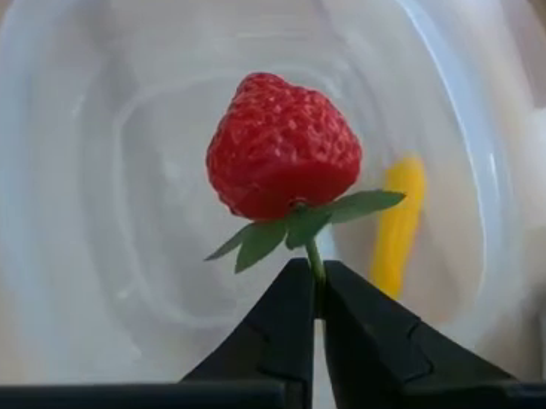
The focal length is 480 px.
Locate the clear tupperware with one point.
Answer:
(31, 95)

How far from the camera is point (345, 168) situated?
0.380 feet

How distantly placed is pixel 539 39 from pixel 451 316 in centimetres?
15.0

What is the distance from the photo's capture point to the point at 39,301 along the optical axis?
0.605ft

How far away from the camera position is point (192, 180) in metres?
0.201

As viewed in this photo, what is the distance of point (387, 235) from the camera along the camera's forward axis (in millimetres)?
201

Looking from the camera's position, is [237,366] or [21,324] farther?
[21,324]

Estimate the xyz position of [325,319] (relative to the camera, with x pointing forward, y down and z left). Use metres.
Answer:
(0.097, 0.023, -0.010)

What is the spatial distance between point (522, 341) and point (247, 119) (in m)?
0.166

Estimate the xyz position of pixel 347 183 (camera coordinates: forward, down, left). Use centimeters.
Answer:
(11.9, -0.5, -1.8)

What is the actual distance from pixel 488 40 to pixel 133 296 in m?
0.205

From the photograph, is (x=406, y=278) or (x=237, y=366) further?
(x=406, y=278)

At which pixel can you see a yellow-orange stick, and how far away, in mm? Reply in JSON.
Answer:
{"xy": [399, 237], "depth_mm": 201}

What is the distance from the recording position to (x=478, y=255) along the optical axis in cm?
21.3

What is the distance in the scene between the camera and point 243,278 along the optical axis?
19.6cm

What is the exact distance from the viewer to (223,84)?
21.2 cm

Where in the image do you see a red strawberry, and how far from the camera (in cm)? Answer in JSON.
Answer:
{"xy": [281, 147], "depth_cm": 11.1}

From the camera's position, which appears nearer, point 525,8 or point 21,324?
point 21,324

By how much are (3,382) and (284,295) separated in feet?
0.471

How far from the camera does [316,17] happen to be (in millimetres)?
225
